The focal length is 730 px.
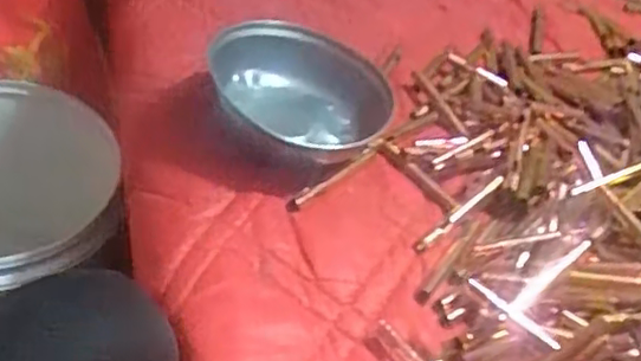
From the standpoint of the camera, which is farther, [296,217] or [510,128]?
[510,128]

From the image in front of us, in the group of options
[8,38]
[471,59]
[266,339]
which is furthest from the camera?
[8,38]

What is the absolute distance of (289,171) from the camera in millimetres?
512

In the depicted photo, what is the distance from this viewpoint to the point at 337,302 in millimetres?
462

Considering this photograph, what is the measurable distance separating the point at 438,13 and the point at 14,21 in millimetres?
469

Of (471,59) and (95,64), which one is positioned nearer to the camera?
(471,59)

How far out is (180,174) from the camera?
525 mm

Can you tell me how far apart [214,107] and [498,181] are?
0.244 m

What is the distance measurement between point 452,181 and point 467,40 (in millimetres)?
259

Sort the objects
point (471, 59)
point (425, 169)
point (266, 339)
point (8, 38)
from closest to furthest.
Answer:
point (266, 339) → point (425, 169) → point (471, 59) → point (8, 38)

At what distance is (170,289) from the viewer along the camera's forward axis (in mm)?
445

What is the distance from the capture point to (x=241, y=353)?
41.6cm

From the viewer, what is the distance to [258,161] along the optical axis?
19.99 inches

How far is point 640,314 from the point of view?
0.450 m

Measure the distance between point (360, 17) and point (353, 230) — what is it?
314mm

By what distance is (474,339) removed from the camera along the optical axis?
1.440ft

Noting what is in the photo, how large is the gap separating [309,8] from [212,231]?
0.337 metres

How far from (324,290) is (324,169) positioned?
9.7 centimetres

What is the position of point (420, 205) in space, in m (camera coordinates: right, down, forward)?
(0.073, 0.018, 0.539)

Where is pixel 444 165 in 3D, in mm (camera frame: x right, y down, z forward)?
(94, -12, 563)

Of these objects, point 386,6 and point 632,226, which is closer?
point 632,226

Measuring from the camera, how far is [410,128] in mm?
601

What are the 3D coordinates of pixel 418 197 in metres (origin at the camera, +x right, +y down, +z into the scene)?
(0.072, 0.012, 0.545)
